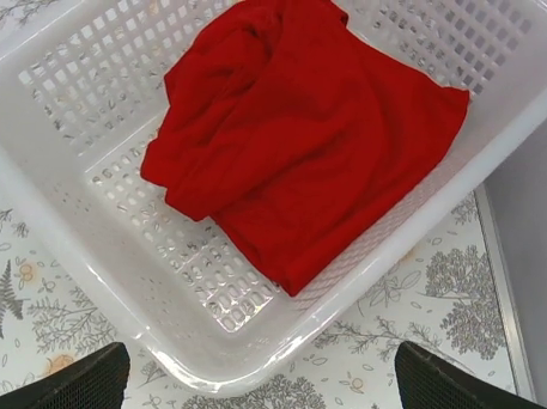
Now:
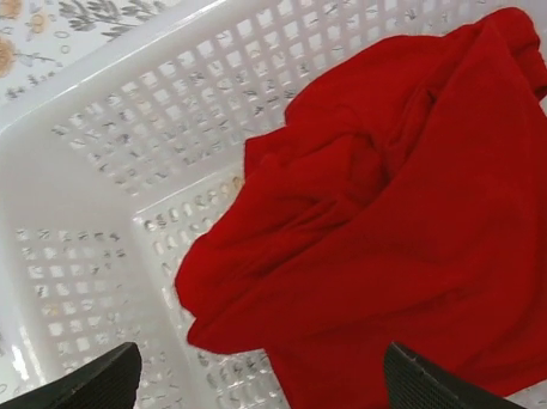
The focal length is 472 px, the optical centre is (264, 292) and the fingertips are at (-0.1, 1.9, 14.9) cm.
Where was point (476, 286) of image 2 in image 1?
[352, 129]
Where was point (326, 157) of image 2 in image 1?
[228, 43]
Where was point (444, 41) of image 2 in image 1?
out of view
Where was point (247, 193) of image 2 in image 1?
[183, 81]
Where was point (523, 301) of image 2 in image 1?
[384, 134]
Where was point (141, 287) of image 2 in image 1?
[107, 223]
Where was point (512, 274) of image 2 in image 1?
[371, 117]
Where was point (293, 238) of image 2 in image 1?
[223, 104]
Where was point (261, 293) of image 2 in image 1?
[211, 150]
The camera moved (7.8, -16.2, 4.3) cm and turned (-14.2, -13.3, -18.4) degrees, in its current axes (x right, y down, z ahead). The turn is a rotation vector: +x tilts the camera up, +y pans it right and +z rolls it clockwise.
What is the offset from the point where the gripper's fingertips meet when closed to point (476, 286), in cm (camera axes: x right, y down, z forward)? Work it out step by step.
Match in image 1: (352, 129)
Lens distortion: small
Corrected for the turn = (352, 129) rotated by (14.2, 13.3, 18.4) degrees = (573, 27)
Parallax in y = 27 - 286 = -259 px
Pixels from centre = 27 - 292 = -265 px
Depth = (focal length * move down - pixels from centre * move ahead) / parallax = (472 * (-16.2) - (-265) * 4.3) / (-259) = (-7646.4 - (-1139.5)) / (-259) = -6506.9 / (-259) = 25.1 cm
Right of the camera = (x - centre x) * depth / focal length = (476 - 264) * 25.1 / 472 = 11.3 cm
Down from the camera = (y - centre y) * depth / focal length = (286 - 292) * 25.1 / 472 = -0.3 cm
From the fingertips = (right, down, depth) - fingertips = (11.3, -0.3, 25.1) - (-0.1, 1.9, 14.9) = (11.4, -2.2, 10.2) cm
Is that point where the fingertips would close? no
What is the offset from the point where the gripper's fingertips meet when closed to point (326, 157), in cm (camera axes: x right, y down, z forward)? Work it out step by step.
Match in image 1: (228, 43)
Lens distortion: small
Corrected for the turn = (228, 43) rotated by (14.2, 13.3, 18.4) degrees = (462, -122)
Parallax in y = -122 - 157 = -279 px
Pixels from centre = -122 - 292 = -414 px
Depth = (focal length * move down - pixels from centre * move ahead) / parallax = (472 * (-16.2) - (-414) * 4.3) / (-279) = (-7646.4 - (-1780.2)) / (-279) = -5866.2 / (-279) = 21.0 cm
Right of the camera = (x - centre x) * depth / focal length = (326 - 264) * 21.0 / 472 = 2.8 cm
Down from the camera = (y - centre y) * depth / focal length = (157 - 292) * 21.0 / 472 = -6.0 cm
From the fingertips = (right, down, depth) - fingertips = (2.8, -6.0, 21.0) - (-0.1, 1.9, 14.9) = (2.9, -7.9, 6.1) cm
Is that point where the fingertips would close? no
